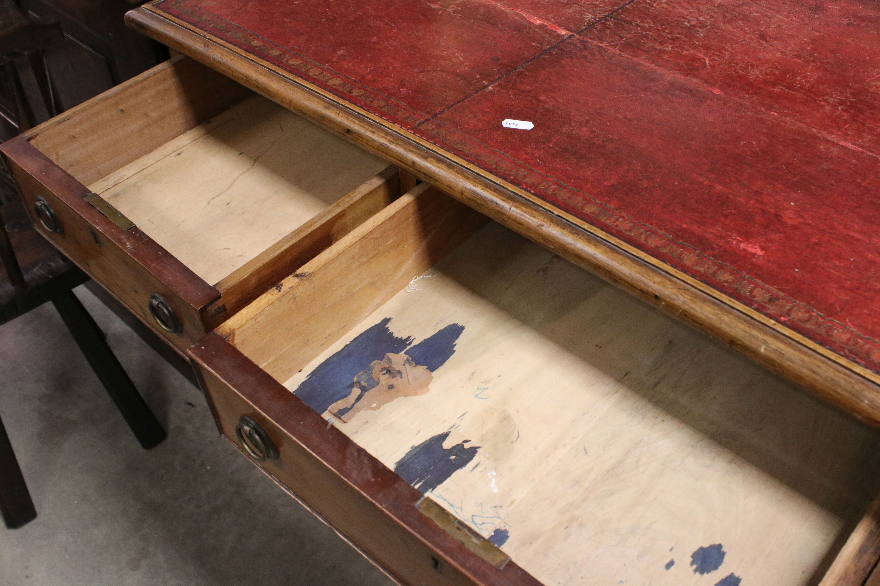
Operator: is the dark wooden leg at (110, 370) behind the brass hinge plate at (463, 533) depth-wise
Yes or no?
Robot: yes
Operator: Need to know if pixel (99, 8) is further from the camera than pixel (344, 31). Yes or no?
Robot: yes
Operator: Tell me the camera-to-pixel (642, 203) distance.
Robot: 88.7 centimetres
